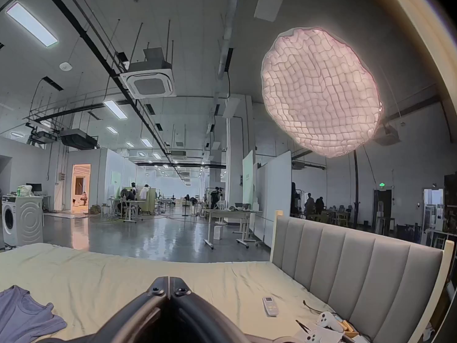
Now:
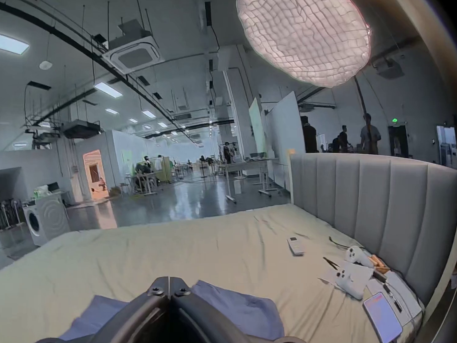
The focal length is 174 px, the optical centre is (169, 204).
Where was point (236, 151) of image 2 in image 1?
[221, 197]
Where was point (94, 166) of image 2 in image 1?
[80, 179]
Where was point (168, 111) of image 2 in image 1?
[165, 144]
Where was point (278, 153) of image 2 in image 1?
[262, 207]
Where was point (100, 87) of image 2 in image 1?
[109, 105]
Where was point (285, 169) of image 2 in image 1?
[267, 224]
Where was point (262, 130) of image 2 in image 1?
[251, 182]
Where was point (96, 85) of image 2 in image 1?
[106, 102]
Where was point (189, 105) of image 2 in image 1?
[186, 142]
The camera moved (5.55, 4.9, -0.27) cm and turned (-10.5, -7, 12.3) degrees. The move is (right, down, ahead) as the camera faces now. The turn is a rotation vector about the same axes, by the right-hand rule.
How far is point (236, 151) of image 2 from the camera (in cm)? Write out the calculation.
Match in image 1: (221, 197)
Lens distortion: too large to triangulate
Estimated depth ≈ 693.7 cm
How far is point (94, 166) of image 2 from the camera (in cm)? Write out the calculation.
Match in image 1: (80, 179)
Lens distortion: too large to triangulate
Estimated depth ≈ 755.5 cm
